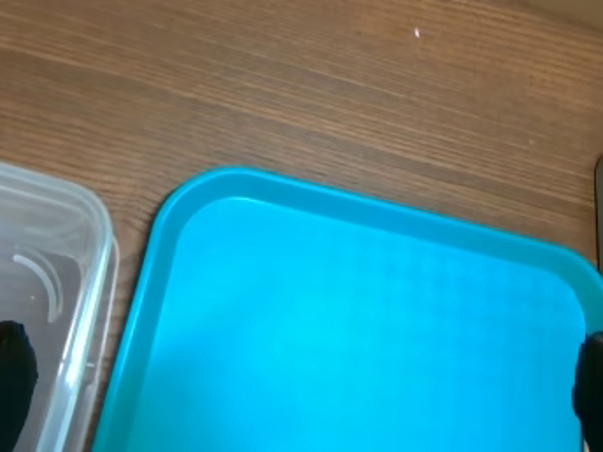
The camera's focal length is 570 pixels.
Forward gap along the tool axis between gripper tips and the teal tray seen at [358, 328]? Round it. Roughly 18 centimetres.
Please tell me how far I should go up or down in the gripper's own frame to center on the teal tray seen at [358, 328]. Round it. Down by 17 centimetres.
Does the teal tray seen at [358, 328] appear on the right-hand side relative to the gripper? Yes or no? Yes.
